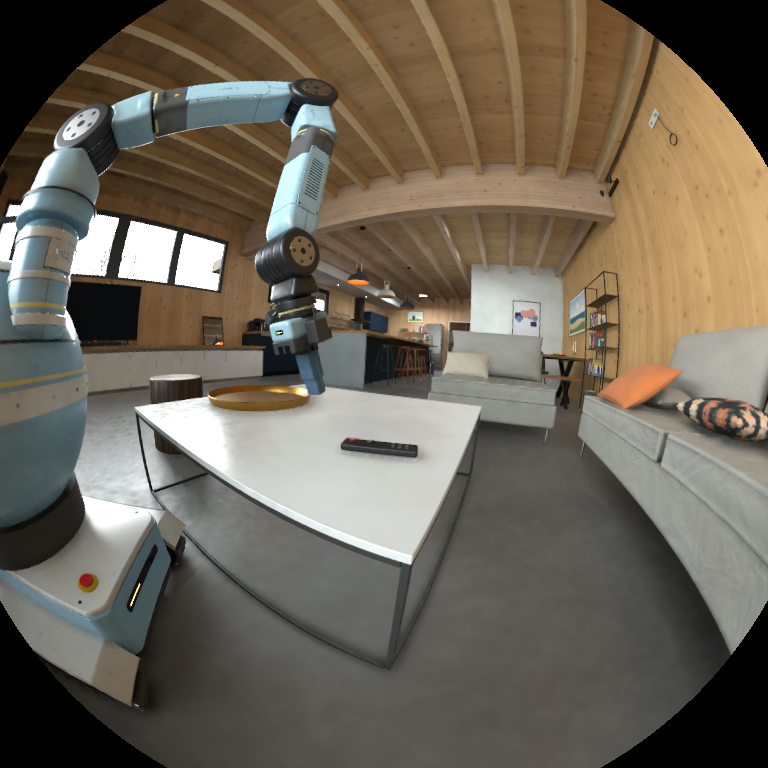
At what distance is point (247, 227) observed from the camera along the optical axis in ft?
14.109

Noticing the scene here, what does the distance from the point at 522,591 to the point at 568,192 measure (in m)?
3.888

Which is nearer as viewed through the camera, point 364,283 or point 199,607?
point 199,607

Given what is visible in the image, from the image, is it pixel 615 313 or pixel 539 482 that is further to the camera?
pixel 615 313

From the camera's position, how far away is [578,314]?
399.0 centimetres

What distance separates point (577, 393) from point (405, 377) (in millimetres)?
4040

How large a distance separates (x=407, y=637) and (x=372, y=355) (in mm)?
4794

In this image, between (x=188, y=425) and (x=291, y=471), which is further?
(x=188, y=425)

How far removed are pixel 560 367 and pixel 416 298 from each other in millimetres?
7181

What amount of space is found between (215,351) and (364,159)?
145.21 inches

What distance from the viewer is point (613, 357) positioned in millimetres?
2500

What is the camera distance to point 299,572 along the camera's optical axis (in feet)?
1.838

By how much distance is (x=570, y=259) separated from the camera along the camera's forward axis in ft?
13.920

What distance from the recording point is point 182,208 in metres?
2.953

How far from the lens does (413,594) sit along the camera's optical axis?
51.5cm

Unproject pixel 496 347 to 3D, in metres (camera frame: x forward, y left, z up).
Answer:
(2.324, -1.054, 0.342)

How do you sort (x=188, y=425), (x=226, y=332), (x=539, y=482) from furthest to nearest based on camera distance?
(x=226, y=332)
(x=539, y=482)
(x=188, y=425)

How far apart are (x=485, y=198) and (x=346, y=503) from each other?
11.871ft

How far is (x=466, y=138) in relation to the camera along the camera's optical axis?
6.843ft

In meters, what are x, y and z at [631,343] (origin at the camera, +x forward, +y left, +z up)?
(2.005, -2.731, 0.447)

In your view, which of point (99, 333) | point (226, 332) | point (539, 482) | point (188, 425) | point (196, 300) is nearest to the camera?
point (188, 425)

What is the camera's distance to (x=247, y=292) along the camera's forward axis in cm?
493.6

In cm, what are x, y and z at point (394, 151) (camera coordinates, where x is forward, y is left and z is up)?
(251.3, -13.6, 301.1)
